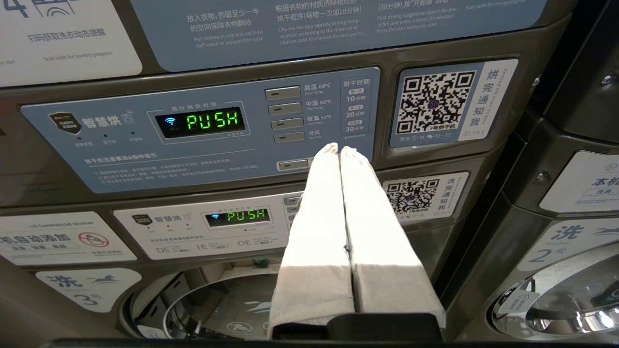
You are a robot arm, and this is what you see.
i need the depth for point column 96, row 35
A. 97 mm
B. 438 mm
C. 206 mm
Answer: C
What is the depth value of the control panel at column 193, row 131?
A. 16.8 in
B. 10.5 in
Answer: B
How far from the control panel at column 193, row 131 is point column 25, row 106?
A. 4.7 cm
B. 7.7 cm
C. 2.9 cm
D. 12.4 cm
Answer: D
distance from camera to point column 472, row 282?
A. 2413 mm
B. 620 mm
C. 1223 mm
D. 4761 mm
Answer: B
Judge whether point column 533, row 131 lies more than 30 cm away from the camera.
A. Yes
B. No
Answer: A
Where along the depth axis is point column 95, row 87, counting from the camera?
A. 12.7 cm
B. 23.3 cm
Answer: B
